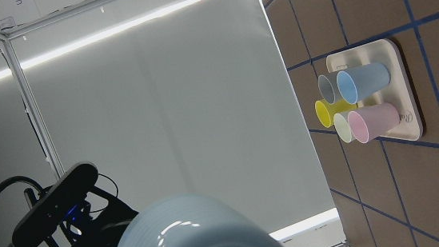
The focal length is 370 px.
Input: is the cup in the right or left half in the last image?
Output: right
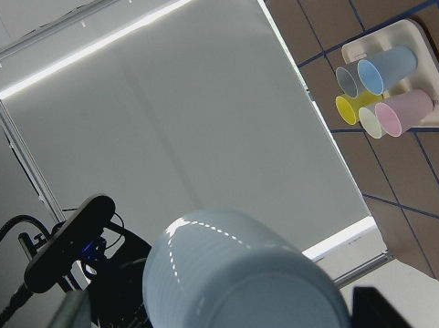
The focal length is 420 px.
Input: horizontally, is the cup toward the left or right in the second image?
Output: right
